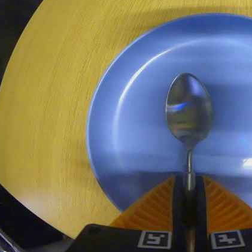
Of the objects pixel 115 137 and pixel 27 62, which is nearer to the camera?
pixel 115 137

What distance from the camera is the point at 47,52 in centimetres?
29.4

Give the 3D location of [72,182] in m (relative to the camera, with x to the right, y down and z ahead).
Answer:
(-0.072, 0.080, 0.232)

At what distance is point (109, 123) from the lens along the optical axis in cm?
18.3

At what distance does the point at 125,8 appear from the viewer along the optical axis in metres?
0.225

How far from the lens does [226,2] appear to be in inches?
6.14

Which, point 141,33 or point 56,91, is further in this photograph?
point 56,91

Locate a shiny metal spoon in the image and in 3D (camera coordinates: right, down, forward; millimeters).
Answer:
(189, 111), at (47, -12, 138)

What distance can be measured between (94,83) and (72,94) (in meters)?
0.039

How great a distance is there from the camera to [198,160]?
0.151m

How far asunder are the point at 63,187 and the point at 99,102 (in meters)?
0.147

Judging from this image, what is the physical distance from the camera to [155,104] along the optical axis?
0.171 metres

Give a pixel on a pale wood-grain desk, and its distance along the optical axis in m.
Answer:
[55, 78], 0.268 m

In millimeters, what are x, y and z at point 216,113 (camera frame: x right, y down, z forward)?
(73, -11, 146)

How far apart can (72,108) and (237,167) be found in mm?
196

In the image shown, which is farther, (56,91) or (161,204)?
(56,91)

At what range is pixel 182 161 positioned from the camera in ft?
0.514

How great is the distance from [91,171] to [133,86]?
0.117 metres

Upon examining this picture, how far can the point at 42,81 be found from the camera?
11.22 inches
